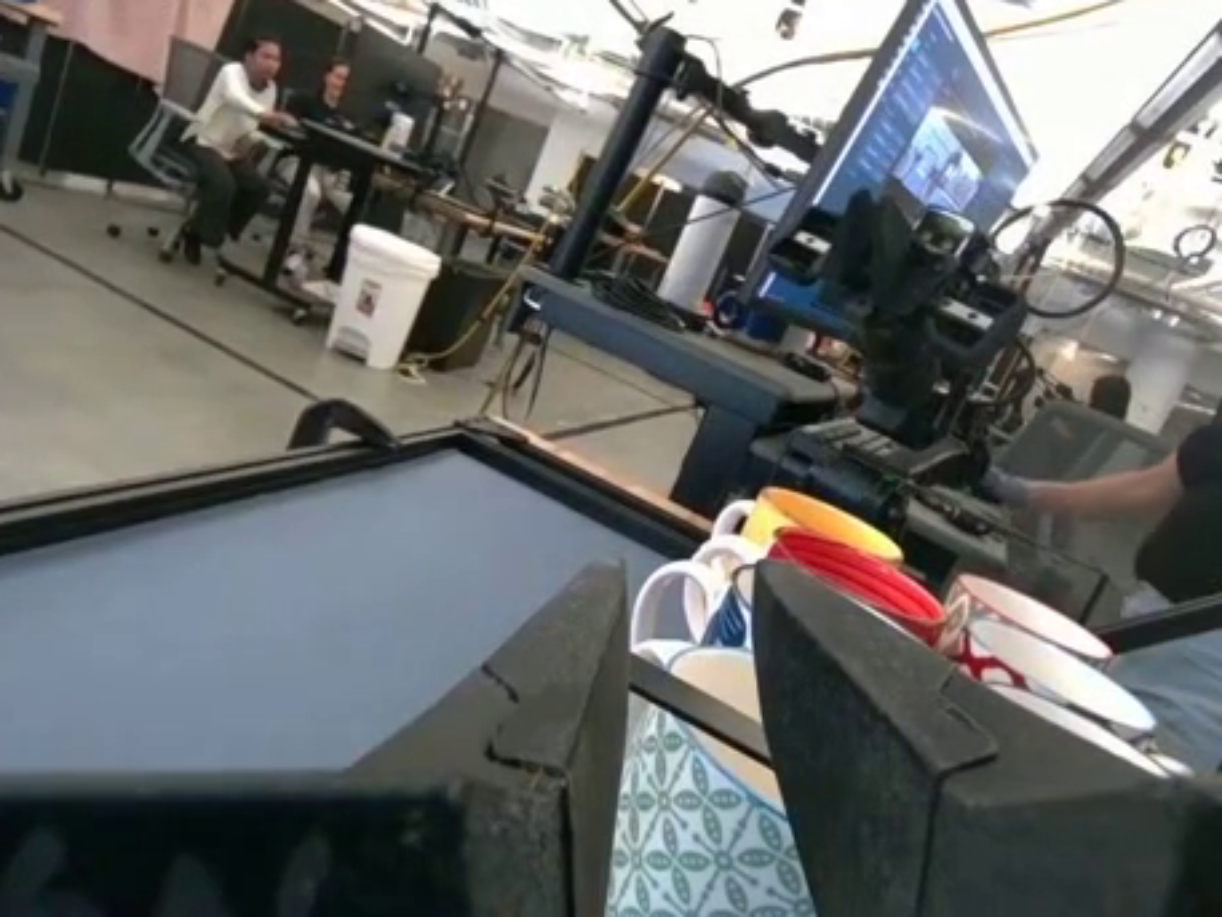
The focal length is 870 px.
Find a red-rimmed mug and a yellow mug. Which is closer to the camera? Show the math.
Red-rimmed mug: pixel (870, 570), depth ≈ 41.7 cm
Yellow mug: pixel (782, 506), depth ≈ 49.7 cm
Compare the depths: 41.7 < 49.7
Closer: red-rimmed mug
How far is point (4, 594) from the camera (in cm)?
39.0
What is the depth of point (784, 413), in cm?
115.4
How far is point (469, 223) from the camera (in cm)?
403.8
